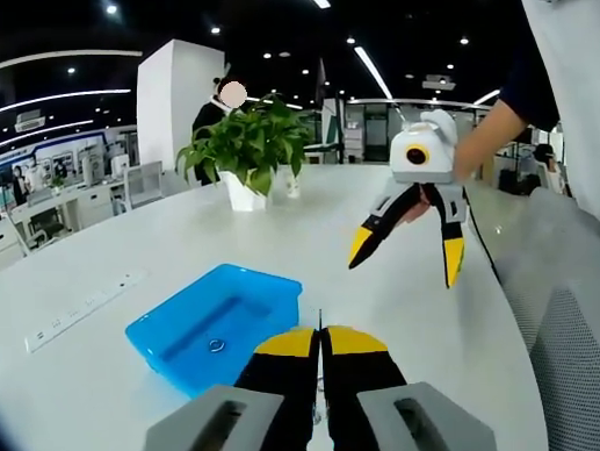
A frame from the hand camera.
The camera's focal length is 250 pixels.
[INFO] the point at (322,72) or the point at (240,338) nearer camera: The point at (240,338)
[INFO] the point at (507,199) depth value: 3.6 m
[INFO] depth of the point at (197,111): 2.9 m
[INFO] line length the point at (330,141) to the point at (240,338): 1.9 m
[INFO] Euclidean the point at (507,199)–the point at (205,65): 5.9 m
[INFO] the point at (322,72) to the point at (441,148) straight line: 1.8 m
